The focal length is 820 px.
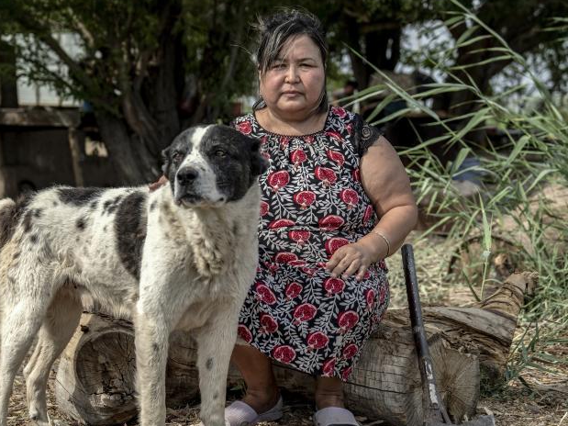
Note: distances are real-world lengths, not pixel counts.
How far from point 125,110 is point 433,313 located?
18.1 feet

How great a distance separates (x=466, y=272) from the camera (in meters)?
5.02

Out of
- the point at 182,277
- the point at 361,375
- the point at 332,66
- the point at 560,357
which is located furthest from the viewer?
the point at 332,66

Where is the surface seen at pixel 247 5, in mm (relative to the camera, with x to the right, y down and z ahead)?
(-380, -2146, 8494)

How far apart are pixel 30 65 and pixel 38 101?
5.66 meters

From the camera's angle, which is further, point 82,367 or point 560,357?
point 560,357

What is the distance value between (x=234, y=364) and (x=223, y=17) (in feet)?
18.9

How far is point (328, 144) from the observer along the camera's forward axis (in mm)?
3470

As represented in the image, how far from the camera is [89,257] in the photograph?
10.5ft

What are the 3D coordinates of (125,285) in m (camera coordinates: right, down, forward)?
(-0.60, 0.28, 3.13)

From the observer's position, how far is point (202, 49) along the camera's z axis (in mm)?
9411

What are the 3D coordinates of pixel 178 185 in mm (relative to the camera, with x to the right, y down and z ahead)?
(-344, -88, 2677)

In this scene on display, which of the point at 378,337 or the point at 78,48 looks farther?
the point at 78,48

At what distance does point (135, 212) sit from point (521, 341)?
2.29 metres

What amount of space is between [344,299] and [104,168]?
30.6 ft

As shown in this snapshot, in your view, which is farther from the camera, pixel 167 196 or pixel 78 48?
pixel 78 48

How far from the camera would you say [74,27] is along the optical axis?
8591 mm

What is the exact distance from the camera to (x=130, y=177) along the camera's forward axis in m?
8.74

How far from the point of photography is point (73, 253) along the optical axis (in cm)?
322

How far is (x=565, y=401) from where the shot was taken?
3.78 metres

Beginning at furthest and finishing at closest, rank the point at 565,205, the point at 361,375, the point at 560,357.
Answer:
the point at 565,205, the point at 560,357, the point at 361,375

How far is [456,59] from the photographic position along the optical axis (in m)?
10.7

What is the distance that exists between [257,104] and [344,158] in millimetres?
541
